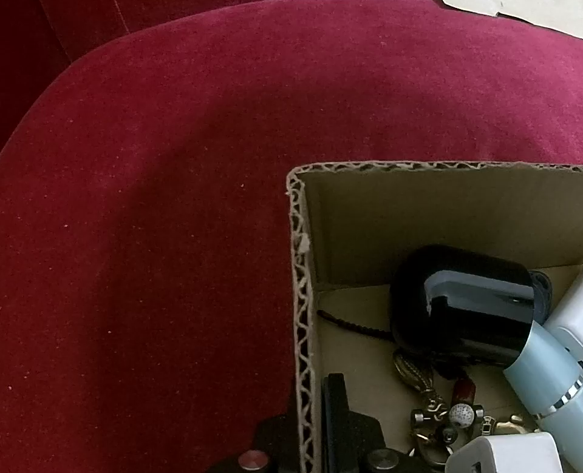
Question: Is pixel (6, 364) more than 22 centimetres from where the picture was taken? (yes/no)
Answer: no

Question: Find the distance between pixel (152, 273) and the camera.
Answer: 15.9 centimetres

Question: Give me the range from the camera to pixel (203, 237).
Answer: 16.5 centimetres

Question: Estimate the distance between the camera and pixel (234, 179).
Answer: 18.1 centimetres

